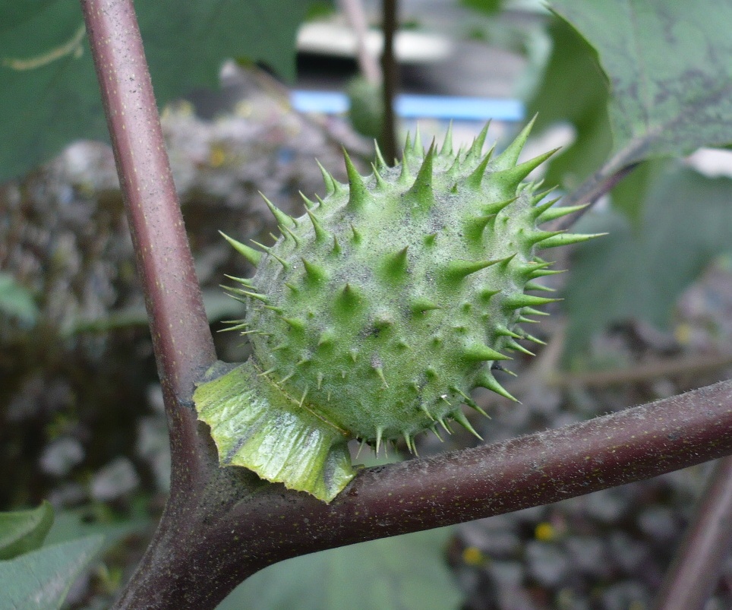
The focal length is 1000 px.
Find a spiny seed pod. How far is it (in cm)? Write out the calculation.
Position in the image: (380, 311)
Endpoints: (222, 463), (550, 153)
Apparent size = sqrt((550 - 222)**2 + (463 - 153)**2) = 451 px
Physical size ~ 5.7 cm
Distance from the camera = focal length * physical size / apparent size = 1000 * 5.7 / 451 = 12.6 cm
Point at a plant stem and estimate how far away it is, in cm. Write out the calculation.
Position in the image: (594, 190)
Endpoints: (553, 227), (636, 162)
Apparent size = sqrt((636 - 553)**2 + (227 - 162)**2) = 105 px
Physical size ~ 1.5 cm
Distance from the camera = focal length * physical size / apparent size = 1000 * 1.5 / 105 = 14.3 cm
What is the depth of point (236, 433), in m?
0.127
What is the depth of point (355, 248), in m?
0.126
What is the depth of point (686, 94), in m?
0.156
